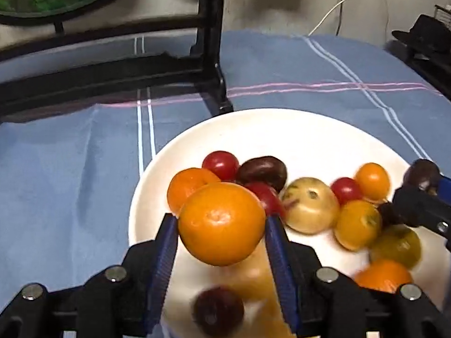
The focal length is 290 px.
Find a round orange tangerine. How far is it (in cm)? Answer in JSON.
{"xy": [221, 224], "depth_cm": 10.6}
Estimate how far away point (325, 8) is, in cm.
97.3
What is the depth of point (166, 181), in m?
0.223
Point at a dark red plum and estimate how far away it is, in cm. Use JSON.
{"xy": [217, 311], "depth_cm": 13.7}
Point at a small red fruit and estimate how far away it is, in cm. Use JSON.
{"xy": [220, 165], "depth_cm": 22.7}
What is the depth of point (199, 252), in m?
0.108
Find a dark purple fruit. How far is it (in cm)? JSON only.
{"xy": [262, 172], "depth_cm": 21.1}
